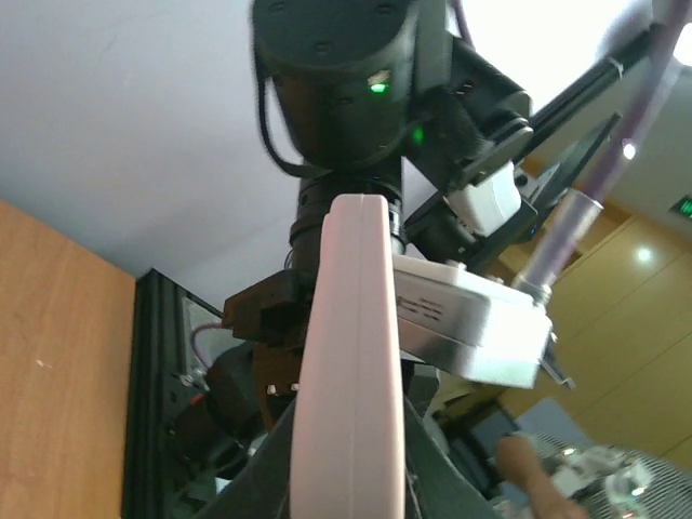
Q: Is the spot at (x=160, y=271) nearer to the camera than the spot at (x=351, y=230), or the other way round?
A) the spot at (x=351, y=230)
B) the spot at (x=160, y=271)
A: A
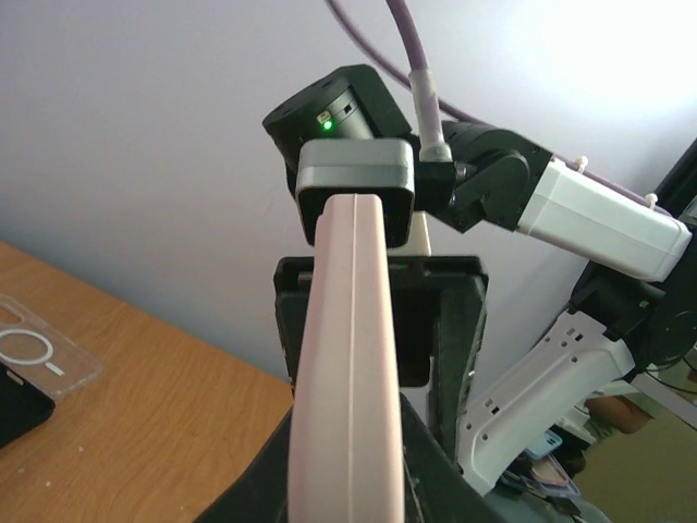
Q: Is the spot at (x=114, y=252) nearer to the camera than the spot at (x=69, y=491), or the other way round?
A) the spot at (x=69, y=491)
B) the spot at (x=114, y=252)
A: A
